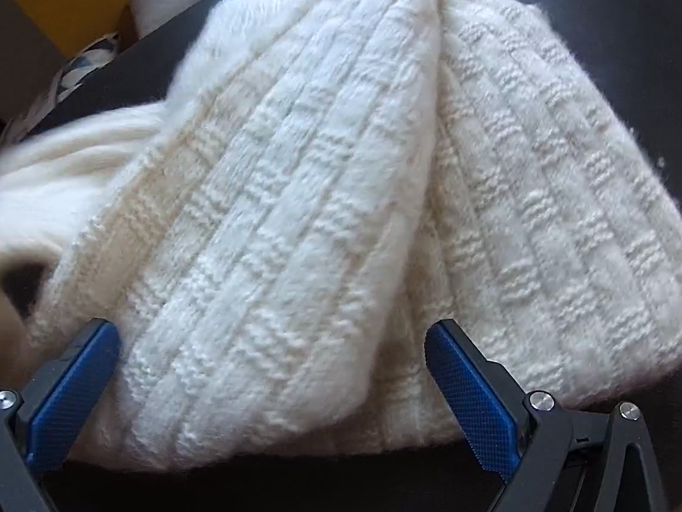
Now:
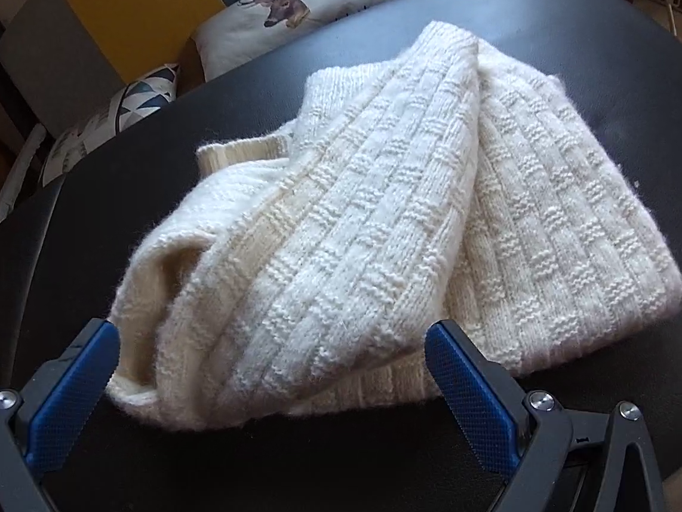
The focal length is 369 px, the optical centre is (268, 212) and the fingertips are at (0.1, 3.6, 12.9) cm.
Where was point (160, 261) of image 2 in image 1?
out of view
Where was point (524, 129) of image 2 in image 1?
[494, 74]
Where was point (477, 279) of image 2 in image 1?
[416, 302]
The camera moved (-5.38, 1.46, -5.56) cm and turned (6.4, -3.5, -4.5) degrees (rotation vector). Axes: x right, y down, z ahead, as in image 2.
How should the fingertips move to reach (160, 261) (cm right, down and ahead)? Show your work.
Match in image 1: out of view, so can't triangulate
Depth by eye: about 18.4 cm
Right of the camera: about -5.6 cm
Down from the camera: about 2.5 cm
From the fingertips = (right, down, depth) - fingertips = (-5.6, 2.5, 18.4) - (0.1, 3.6, 12.9) = (-5.7, -1.1, 5.5) cm
Is that point where the fingertips would close? no
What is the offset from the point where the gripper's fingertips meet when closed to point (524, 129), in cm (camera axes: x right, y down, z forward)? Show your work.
Match in image 1: (494, 74)
Lens distortion: too large to triangulate
Depth by eye: about 18.9 cm
Right of the camera: about 16.3 cm
Down from the camera: about -5.3 cm
From the fingertips = (right, down, depth) - fingertips = (16.3, -5.3, 18.9) - (0.1, 3.6, 12.9) = (16.2, -8.9, 6.0) cm
Is that point where the fingertips would close? no
